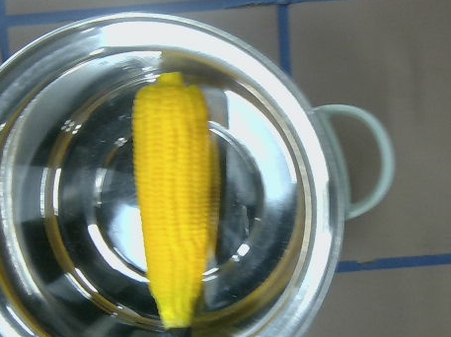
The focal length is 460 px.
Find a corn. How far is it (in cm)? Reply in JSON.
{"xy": [173, 151], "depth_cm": 29.8}
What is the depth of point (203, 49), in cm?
27.1
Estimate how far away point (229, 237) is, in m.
0.37
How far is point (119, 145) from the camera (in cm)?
35.2
